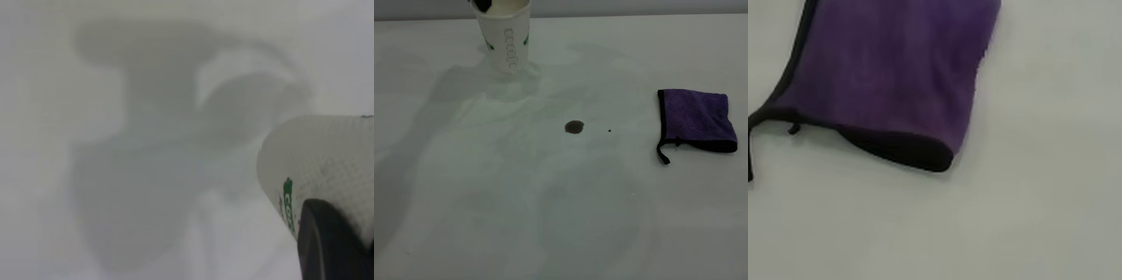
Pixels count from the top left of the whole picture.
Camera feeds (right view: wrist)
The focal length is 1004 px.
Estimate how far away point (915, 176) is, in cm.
54.0
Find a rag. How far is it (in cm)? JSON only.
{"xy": [891, 63], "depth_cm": 56.7}
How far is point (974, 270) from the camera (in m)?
0.51
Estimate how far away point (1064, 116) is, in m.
0.56
